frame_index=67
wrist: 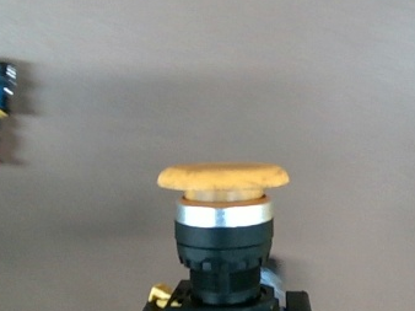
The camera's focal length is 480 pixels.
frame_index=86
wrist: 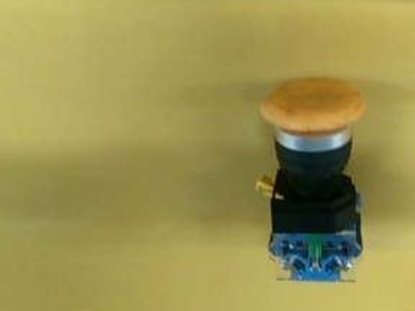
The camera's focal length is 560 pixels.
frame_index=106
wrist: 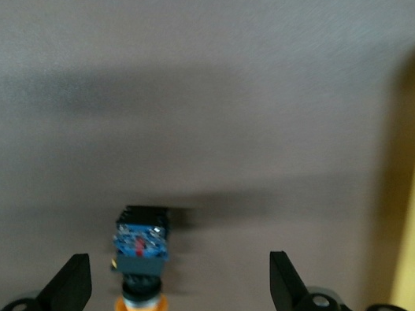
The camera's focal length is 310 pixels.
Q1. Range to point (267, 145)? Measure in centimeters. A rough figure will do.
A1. about 21 cm

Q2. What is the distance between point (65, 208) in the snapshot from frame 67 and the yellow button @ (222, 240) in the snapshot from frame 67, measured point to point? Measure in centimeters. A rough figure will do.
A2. about 26 cm

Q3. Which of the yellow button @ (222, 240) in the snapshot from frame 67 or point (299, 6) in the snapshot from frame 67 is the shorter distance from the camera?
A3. the yellow button @ (222, 240) in the snapshot from frame 67

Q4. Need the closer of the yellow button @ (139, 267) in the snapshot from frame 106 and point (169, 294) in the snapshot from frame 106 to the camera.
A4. the yellow button @ (139, 267) in the snapshot from frame 106

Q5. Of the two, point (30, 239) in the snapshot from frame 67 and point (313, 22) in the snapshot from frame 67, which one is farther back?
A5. point (30, 239) in the snapshot from frame 67

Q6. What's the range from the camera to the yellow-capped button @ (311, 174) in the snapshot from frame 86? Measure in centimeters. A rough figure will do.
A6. about 20 cm

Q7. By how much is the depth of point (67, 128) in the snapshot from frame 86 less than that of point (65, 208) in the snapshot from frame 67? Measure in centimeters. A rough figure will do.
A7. 11 cm

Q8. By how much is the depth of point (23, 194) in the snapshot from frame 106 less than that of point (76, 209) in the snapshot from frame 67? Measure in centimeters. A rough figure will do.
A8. 14 cm

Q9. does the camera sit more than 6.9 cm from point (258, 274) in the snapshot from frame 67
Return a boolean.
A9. true

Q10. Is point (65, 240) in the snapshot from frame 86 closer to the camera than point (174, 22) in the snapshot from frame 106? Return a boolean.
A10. false

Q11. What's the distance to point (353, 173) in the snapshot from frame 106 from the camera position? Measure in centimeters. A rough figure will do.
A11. about 22 cm

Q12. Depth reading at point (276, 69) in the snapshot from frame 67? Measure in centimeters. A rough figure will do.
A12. about 31 cm

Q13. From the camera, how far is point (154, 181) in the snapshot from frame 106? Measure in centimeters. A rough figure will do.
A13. about 22 cm

